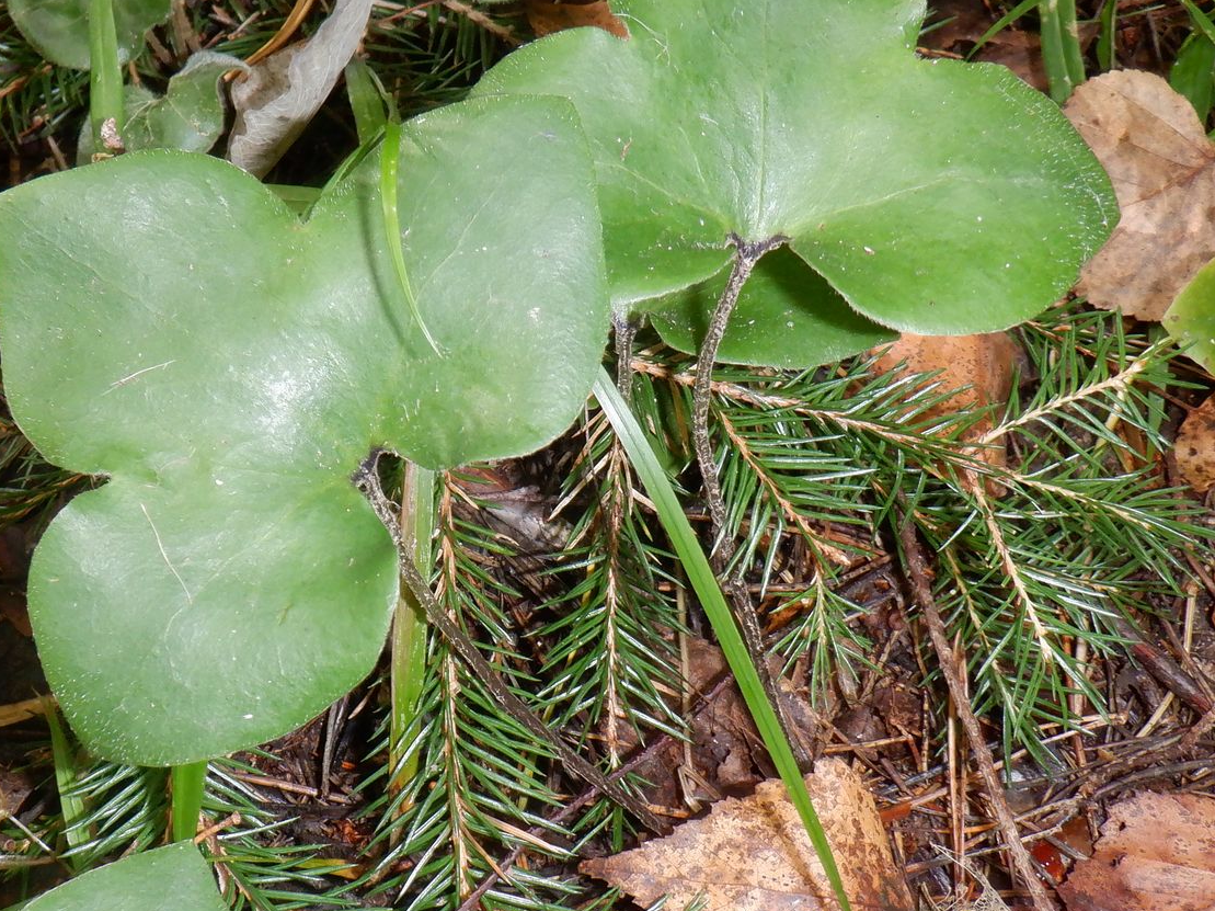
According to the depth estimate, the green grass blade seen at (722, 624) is 0.20 metres from the camera.
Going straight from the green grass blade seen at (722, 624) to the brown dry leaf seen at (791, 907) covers 0.04 metres.
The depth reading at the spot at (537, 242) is 0.18 metres.
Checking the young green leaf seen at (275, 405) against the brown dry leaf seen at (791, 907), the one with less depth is the young green leaf.
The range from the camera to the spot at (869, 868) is 0.22 metres.
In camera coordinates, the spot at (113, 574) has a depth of 0.18 metres.
